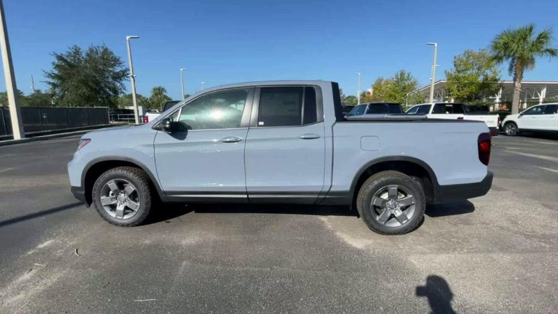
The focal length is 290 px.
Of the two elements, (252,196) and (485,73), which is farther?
(485,73)

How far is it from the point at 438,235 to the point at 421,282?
118cm

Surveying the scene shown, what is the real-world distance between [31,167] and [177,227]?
22.9ft

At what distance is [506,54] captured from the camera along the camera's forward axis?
779 inches

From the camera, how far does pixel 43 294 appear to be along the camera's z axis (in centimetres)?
257

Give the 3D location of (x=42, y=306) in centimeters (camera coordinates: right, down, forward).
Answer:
(-195, 123, 241)

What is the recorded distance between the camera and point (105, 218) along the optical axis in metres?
3.94

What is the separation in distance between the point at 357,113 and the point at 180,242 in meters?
13.4

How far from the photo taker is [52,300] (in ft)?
8.14

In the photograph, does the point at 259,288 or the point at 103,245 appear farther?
the point at 103,245

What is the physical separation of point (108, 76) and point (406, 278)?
37.0m

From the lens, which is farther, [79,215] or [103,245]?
[79,215]

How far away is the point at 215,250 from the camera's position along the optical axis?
334 centimetres

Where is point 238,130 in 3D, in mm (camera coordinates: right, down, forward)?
(-503, -327, 3629)

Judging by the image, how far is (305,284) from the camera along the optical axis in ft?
8.84

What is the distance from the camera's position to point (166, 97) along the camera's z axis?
77.7 meters

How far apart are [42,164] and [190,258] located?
7.98 meters

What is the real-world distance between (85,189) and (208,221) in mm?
1682

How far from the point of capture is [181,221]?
4.17 m

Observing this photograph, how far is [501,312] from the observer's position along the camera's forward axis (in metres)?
2.32

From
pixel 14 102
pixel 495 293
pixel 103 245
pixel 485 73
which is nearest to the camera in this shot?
pixel 495 293

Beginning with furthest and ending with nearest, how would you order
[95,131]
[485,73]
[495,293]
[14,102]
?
[485,73]
[14,102]
[95,131]
[495,293]

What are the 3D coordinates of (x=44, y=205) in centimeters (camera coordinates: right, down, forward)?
(-392, 81, 489)
